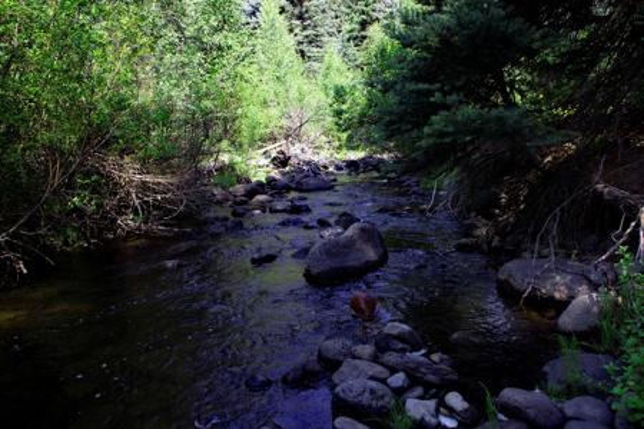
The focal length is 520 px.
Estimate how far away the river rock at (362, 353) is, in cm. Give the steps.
Endpoints: (351, 349), (376, 353)
Real span: about 28.7 cm
Apparent span = sqrt((376 - 351)^2 + (353 - 349)^2) = 25 px
Distance from the camera = focal length * real span / apparent span = 520 * 28.7 / 25 = 597.0 cm
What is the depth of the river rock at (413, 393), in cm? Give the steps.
Endpoints: (402, 395), (424, 392)
Real span: about 21.8 cm
Apparent span = sqrt((424 - 402)^2 + (395 - 392)^2) = 22 px
Distance from the camera = focal length * real span / apparent span = 520 * 21.8 / 22 = 515.3 cm
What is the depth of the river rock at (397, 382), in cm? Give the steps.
Endpoints: (389, 387), (407, 376)
Real span: about 21.8 cm
Apparent span = sqrt((407 - 389)^2 + (387 - 376)^2) = 21 px
Distance from the camera = focal length * real span / apparent span = 520 * 21.8 / 21 = 539.8 cm
